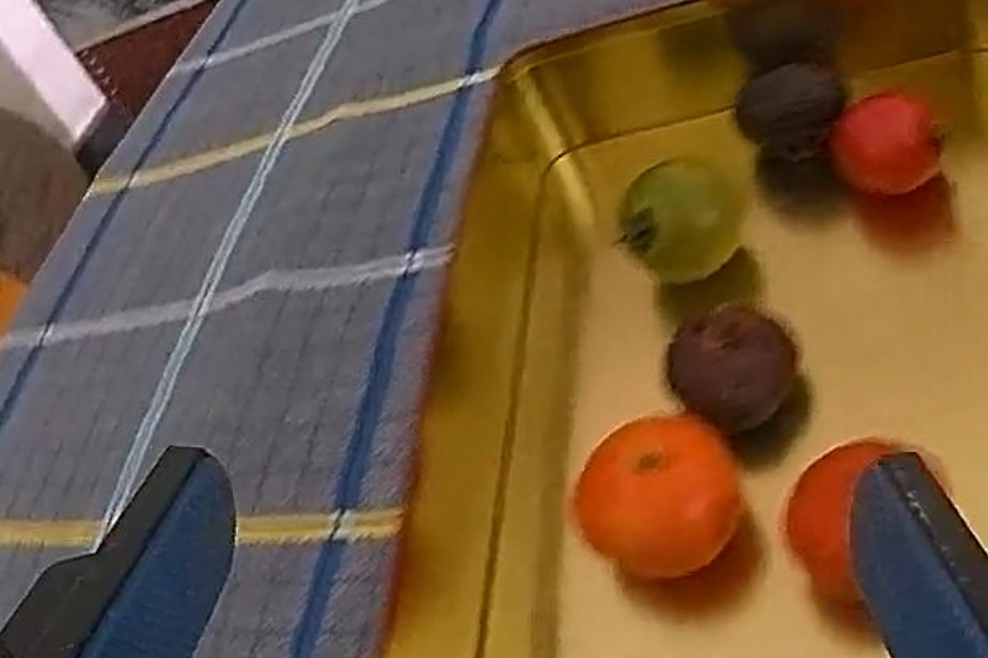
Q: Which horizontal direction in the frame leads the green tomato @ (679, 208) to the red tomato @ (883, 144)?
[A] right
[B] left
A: A
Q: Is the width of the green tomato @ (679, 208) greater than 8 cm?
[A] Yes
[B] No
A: B
